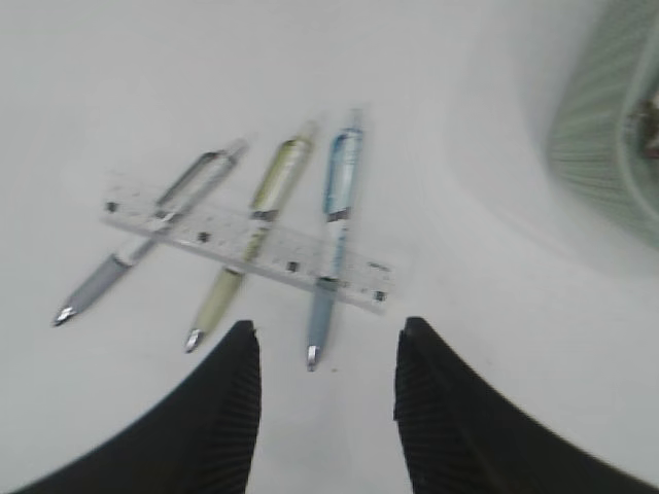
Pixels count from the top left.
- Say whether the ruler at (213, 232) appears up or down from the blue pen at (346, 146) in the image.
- Down.
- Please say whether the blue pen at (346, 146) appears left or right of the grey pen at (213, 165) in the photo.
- Right.
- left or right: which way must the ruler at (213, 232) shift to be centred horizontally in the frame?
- Right.
